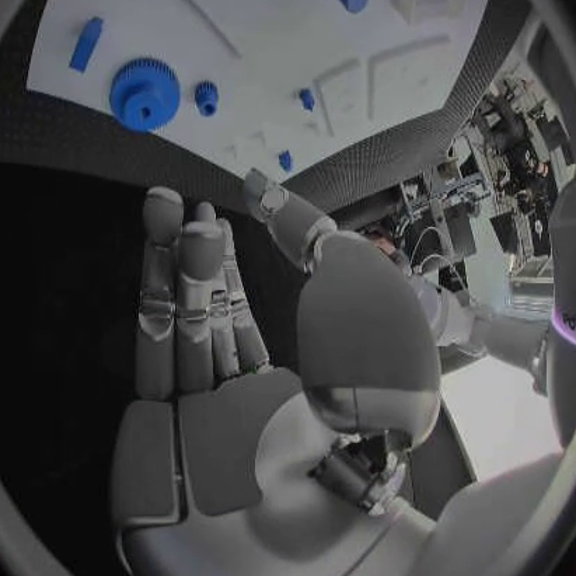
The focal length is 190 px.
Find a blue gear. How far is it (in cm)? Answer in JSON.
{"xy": [143, 93], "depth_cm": 9.8}
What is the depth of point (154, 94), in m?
0.105
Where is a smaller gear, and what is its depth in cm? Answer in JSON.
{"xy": [206, 98], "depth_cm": 13.0}
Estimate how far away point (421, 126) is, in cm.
27.0
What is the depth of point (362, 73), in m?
0.155
